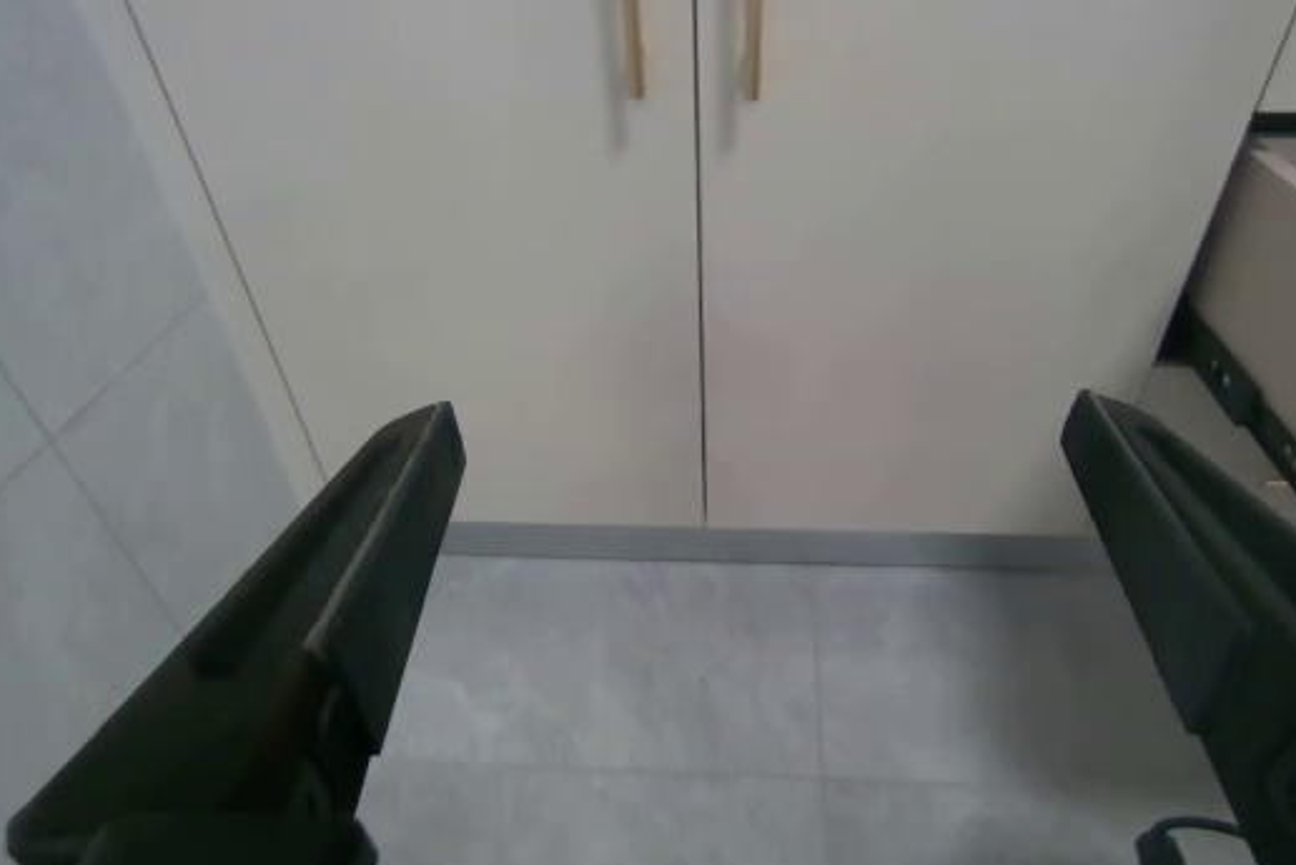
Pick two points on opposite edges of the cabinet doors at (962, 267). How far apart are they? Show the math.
Physical size: about 41.2 cm
Opposite edges: (700, 267), (1186, 267)
Apparent size = 1186 - 700 = 486 px
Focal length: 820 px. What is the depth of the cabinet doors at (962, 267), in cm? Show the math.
Depth = focal length * physical size / apparent size = 820 * 41.2 / 486 = 69.5 cm
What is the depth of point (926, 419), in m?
0.81
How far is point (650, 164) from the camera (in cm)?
64.6
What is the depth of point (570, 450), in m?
0.86
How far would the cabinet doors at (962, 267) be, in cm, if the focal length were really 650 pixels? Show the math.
Depth = focal length * physical size / apparent size = 650 * 41.2 / 486 = 55.1 cm
